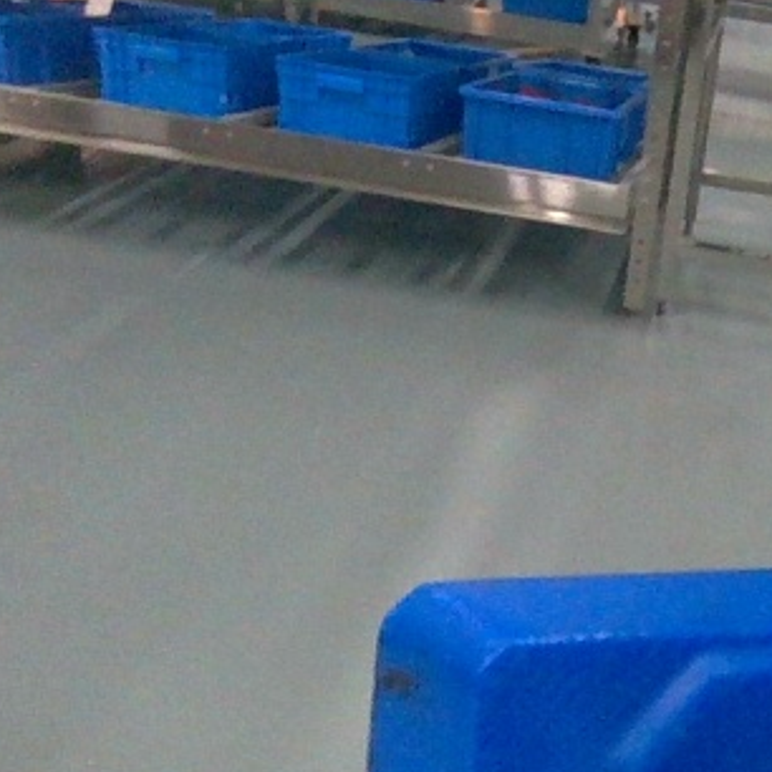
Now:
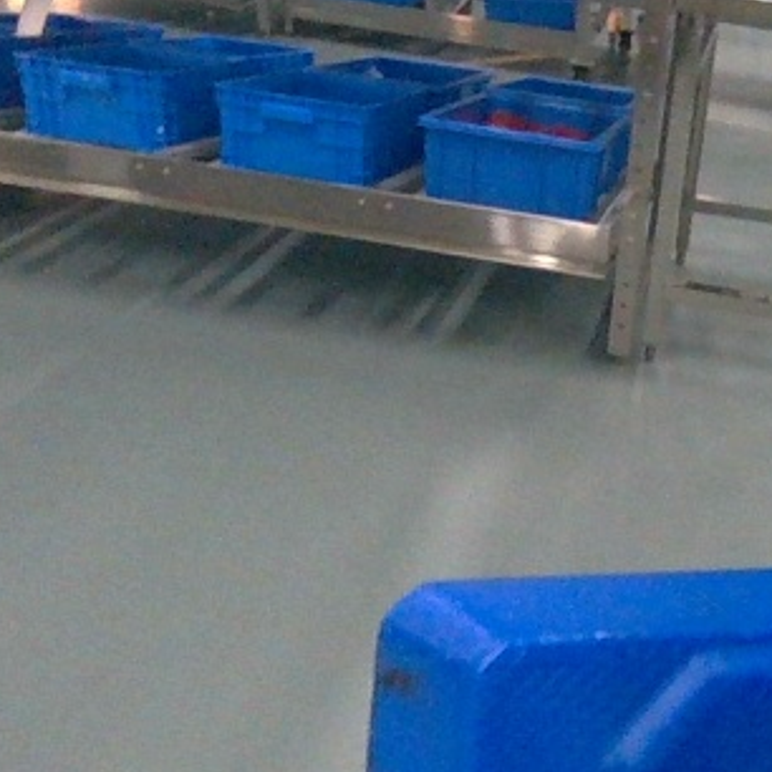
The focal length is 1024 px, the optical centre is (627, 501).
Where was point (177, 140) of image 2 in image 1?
[239, 108]
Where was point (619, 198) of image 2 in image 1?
[636, 165]
